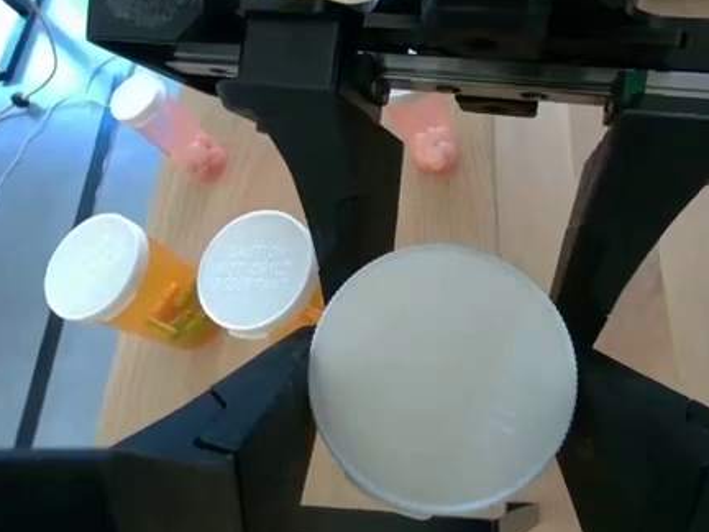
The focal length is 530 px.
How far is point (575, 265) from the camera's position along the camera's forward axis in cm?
11.4

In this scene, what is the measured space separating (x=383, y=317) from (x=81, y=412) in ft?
5.298

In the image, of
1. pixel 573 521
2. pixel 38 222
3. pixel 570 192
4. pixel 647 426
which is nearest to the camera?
pixel 647 426

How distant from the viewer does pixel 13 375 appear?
1.636m

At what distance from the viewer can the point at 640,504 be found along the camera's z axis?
6.7 centimetres

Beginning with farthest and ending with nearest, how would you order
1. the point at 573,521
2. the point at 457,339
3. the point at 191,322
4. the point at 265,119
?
the point at 573,521 → the point at 191,322 → the point at 265,119 → the point at 457,339

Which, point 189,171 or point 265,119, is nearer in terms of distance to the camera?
point 265,119

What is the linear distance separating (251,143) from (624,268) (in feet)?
0.816

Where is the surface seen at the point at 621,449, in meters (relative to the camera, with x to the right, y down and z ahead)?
(0.037, 0.025, 0.071)

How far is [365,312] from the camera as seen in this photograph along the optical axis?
10.5 cm

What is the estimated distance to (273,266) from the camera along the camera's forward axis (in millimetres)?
198

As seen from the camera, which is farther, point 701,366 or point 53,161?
point 53,161

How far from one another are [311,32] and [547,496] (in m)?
0.302

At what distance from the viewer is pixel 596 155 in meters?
0.112

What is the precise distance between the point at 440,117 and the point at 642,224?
0.168 meters

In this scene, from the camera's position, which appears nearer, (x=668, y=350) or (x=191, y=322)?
(x=191, y=322)

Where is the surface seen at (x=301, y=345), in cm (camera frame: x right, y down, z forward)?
(-0.9, 1.4, 9.6)

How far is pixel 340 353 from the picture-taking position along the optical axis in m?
0.104

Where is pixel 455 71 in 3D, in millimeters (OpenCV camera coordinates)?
(25, -47, 127)

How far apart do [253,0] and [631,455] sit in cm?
11.7

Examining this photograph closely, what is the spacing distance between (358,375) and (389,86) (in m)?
0.082

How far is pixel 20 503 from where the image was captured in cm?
3.7

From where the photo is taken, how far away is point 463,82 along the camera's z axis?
13.0 cm
